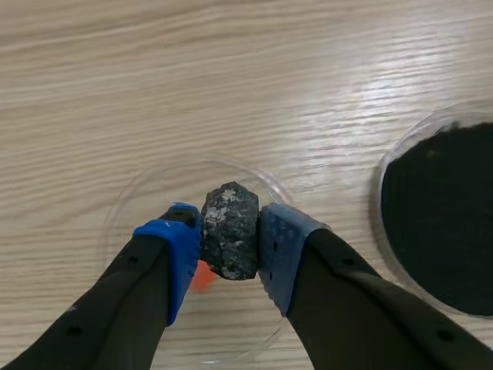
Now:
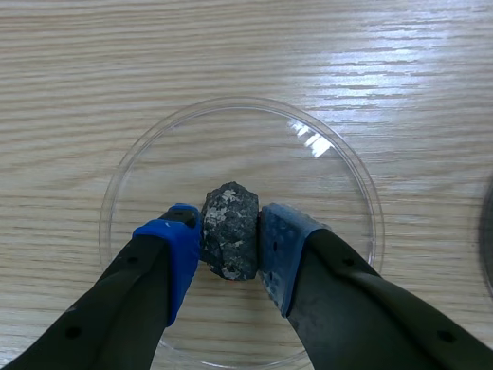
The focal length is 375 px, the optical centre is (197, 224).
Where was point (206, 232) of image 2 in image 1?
moved
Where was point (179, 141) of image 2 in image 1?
[142, 181]
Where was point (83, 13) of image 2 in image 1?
[67, 100]
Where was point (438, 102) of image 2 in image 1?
[324, 132]
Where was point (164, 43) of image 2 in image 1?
[125, 114]
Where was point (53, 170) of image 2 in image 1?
[50, 213]
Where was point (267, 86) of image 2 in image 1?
[201, 135]
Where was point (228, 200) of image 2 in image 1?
moved
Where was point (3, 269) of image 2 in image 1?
[14, 293]
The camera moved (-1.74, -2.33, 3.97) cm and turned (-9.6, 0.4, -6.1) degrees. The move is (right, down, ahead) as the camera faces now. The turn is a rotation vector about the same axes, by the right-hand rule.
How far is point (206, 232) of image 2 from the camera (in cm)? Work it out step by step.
In image 1: it moved, so can't triangulate
Estimated depth ~ 13.8 cm
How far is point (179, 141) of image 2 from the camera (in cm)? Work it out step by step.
In image 1: (142, 181)
Lens distortion: small
Corrected for the turn = (142, 181) rotated by (9.6, -0.4, 6.1) degrees = (146, 109)
Parallax in x = 146 - 179 = -33 px
Pixels from centre = 146 - 197 = -51 px
Depth = (focal length * move right - pixels from centre * move ahead) / parallax = (375 * (-1.74) - (-51) * 3.97) / (-33) = (-652.5 - (-202.47)) / (-33) = -450.03 / (-33) = 13.6 cm
